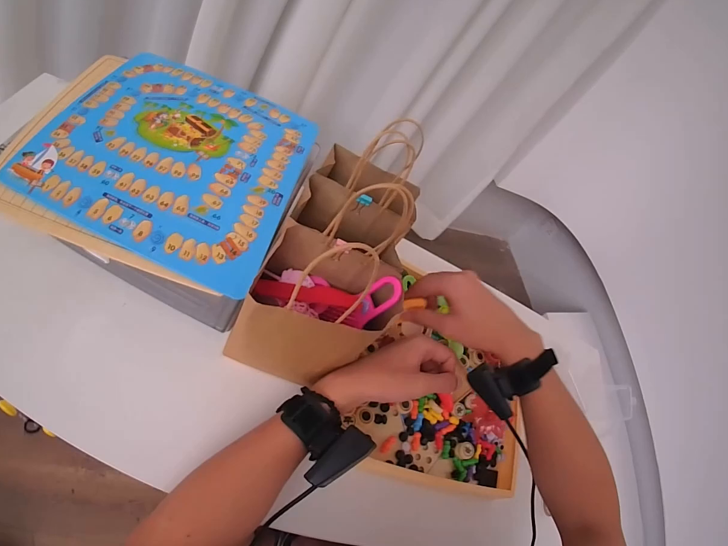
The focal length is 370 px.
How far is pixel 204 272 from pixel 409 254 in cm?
42.4

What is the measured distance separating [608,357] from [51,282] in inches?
74.13

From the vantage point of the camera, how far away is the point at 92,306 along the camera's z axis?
1.103 feet

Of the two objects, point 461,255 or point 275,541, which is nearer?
point 275,541

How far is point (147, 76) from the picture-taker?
358mm

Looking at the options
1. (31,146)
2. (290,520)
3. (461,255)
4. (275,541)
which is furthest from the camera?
(461,255)

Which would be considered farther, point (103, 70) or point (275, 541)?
point (275, 541)

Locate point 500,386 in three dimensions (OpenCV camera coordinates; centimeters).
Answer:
(15.4, 12.7, 38.4)

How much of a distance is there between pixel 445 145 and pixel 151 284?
0.800m

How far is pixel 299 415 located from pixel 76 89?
0.448m

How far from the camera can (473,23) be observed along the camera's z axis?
0.646 metres

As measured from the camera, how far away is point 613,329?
138.2cm

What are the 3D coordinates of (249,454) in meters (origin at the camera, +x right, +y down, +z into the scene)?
(-0.095, 0.158, 0.283)

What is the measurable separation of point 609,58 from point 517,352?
998 mm

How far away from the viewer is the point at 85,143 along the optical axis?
0.904 ft

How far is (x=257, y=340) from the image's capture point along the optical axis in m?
0.312

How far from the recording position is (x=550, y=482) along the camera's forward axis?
1.046 feet

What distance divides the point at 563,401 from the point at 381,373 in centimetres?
19.2

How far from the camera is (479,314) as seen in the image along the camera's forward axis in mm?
393

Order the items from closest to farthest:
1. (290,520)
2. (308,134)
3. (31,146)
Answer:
(31,146), (290,520), (308,134)

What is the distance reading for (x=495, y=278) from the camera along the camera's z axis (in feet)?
5.521

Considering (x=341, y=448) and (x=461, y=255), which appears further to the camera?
(x=461, y=255)

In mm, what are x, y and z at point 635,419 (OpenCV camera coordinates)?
(1221, 649, 1226)
